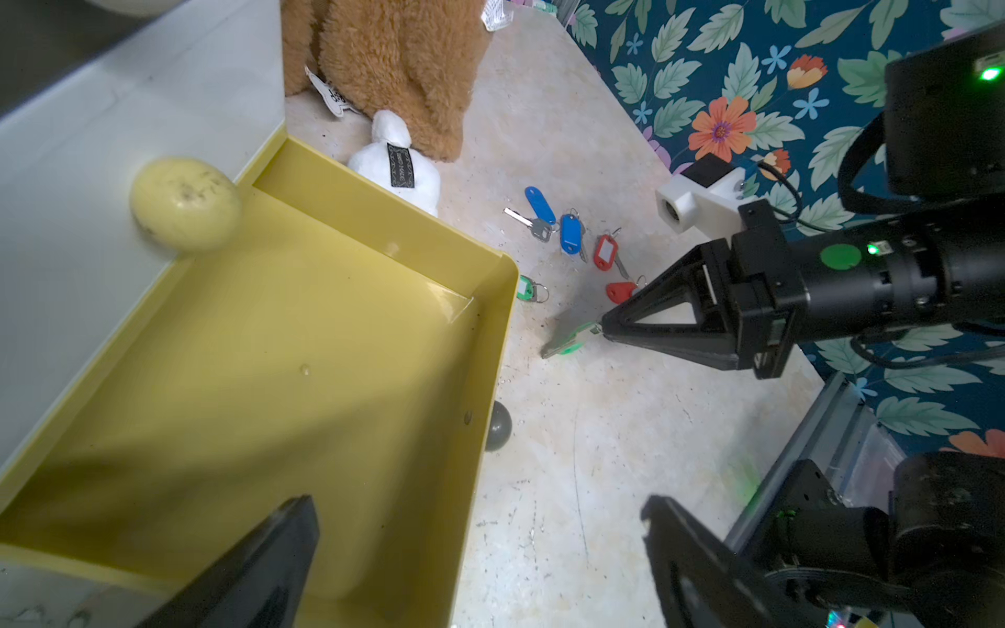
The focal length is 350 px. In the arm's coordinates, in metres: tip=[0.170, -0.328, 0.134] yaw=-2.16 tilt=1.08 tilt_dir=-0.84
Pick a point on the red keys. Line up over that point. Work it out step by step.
Red keys: pixel (603, 253)
Where the gripper would land: (393, 532)
Offset right in the picture ≈ 0.195 m
Offset up in the picture ≈ 0.252 m
Picture right, in the arm's axes = (cos(yaw), sin(yaw)) = (cos(-2.16), sin(-2.16)) = (-0.556, -0.831)
Picture up, in the arm's axes = (-sin(yaw), cos(yaw)) = (0.831, -0.556)
Move = offset right × picture right + offset up × picture up = 0.195 × (-0.556, -0.831) + 0.252 × (0.831, -0.556) = (0.101, -0.302) m
Target = tip + move = (0.170, -0.328) + (0.101, -0.302) = (0.271, -0.630) m
Length of the move = √(0.101² + (-0.302)²) = 0.318 m
Lined up already (within 0.02 m)? 0.318 ≥ 0.02, so no
